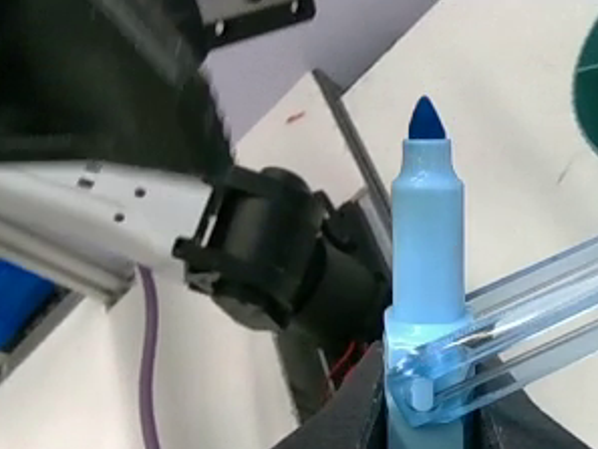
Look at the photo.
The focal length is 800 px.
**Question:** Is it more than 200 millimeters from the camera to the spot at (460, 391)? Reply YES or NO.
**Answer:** NO

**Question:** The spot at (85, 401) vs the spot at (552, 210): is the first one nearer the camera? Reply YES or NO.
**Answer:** NO

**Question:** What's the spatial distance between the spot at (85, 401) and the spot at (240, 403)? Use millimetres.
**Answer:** Approx. 239 millimeters

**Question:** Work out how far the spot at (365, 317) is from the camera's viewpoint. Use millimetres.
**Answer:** Approx. 534 millimeters

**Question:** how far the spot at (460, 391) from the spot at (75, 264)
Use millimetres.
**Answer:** Approx. 765 millimeters

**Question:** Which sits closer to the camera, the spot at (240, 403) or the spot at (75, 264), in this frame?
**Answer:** The spot at (240, 403)

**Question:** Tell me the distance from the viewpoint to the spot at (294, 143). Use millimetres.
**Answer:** Approx. 734 millimeters

